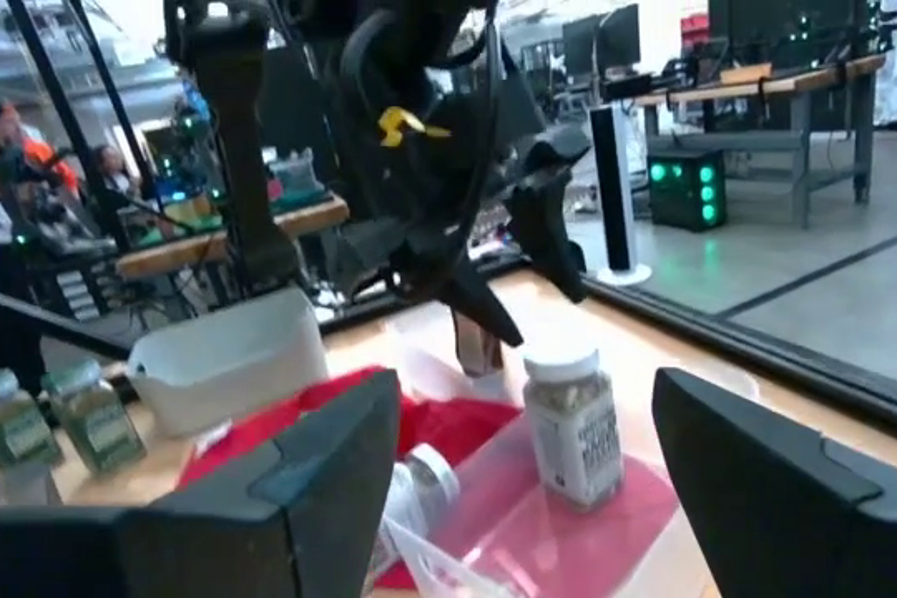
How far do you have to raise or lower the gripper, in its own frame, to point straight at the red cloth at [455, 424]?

down by 17.3 cm

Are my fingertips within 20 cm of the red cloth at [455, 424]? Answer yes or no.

no

